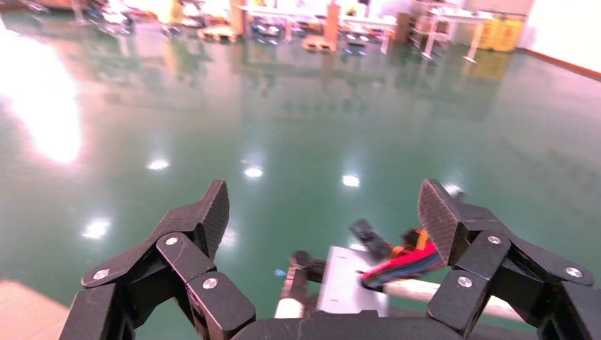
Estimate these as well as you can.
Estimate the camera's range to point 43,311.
That's 15.8 inches.
